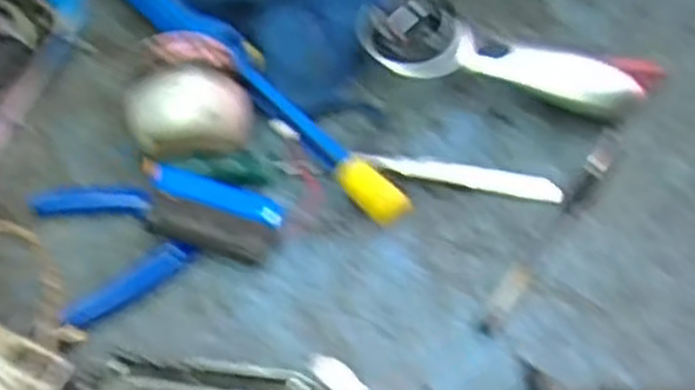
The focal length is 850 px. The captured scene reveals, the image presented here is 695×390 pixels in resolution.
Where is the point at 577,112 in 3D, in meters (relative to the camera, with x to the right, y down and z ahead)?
(0.128, -0.048, 0.515)

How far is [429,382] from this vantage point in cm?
42.0

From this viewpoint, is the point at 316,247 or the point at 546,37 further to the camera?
the point at 546,37

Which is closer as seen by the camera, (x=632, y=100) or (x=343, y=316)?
(x=343, y=316)

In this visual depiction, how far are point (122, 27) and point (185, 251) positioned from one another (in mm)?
184

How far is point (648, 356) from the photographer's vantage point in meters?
0.44

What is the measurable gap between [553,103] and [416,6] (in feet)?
0.32

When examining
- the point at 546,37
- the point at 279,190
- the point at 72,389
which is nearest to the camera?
the point at 72,389

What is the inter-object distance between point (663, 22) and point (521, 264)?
0.22 metres

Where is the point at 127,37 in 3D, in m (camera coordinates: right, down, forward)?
(-0.142, -0.103, 0.536)

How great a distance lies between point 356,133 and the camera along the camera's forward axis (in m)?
0.51

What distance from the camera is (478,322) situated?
43.6cm

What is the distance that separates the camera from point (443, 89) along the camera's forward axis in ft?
1.70

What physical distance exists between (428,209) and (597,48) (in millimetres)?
173

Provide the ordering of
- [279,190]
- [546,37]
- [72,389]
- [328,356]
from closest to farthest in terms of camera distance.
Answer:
[72,389], [328,356], [279,190], [546,37]

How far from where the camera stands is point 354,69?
1.710 feet

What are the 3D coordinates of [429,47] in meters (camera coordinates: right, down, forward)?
(0.045, -0.083, 0.492)

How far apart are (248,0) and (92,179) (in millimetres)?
143

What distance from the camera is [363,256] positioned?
0.46 metres

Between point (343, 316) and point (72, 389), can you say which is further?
point (343, 316)

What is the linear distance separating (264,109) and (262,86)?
0.052ft

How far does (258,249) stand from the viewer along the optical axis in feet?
1.42

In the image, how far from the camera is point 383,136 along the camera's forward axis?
0.50m
